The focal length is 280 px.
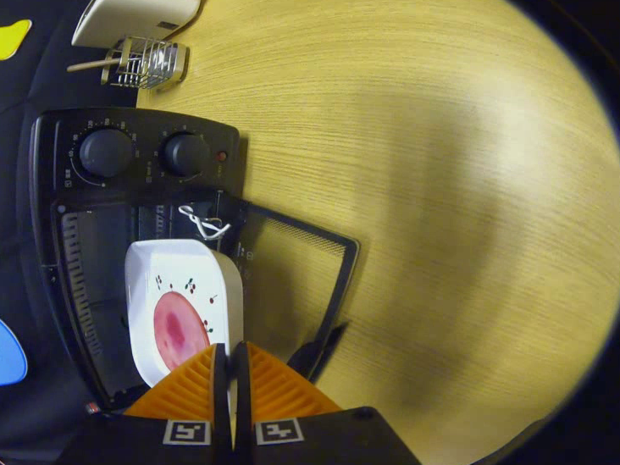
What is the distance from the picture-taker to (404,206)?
20.3 cm

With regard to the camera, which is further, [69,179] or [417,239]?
[417,239]

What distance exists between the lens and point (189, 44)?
0.277m

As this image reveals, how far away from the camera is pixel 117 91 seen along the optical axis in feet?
1.466

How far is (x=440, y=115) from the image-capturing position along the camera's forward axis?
0.171 meters

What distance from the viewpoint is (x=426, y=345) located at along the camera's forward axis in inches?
8.17

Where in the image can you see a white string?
(202, 223)

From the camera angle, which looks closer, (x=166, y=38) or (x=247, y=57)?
(x=247, y=57)

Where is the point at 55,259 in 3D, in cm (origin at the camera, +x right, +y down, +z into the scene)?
(-16.0, 2.0, 12.2)

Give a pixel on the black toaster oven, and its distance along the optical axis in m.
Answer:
(107,200), 0.144 m

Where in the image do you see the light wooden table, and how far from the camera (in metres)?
(412, 174), 0.194 metres

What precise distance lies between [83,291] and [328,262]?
0.206 meters

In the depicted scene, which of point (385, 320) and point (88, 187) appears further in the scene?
point (385, 320)

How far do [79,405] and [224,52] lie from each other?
1.021 m

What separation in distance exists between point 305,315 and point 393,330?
0.092m

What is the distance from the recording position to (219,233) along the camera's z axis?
220 millimetres

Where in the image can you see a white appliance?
(140, 5)

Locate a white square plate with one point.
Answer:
(182,279)

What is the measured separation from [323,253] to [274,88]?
18.3 cm

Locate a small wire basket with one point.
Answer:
[146, 62]

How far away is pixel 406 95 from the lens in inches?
7.03

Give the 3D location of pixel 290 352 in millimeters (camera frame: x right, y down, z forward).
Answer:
(-15, 156, 290)

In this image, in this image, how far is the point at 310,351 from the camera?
0.238m
